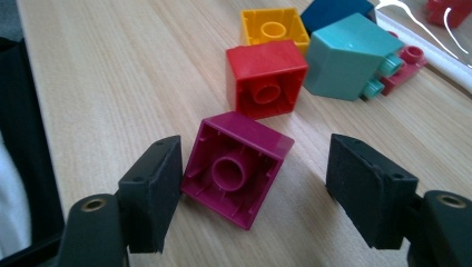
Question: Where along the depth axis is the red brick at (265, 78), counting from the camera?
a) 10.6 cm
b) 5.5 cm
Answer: a

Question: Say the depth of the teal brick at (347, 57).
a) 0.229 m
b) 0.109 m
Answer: b

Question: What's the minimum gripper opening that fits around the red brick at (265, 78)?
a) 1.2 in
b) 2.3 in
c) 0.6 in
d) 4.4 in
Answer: a

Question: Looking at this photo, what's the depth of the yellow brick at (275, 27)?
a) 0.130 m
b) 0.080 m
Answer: a

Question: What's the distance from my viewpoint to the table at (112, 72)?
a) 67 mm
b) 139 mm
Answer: b

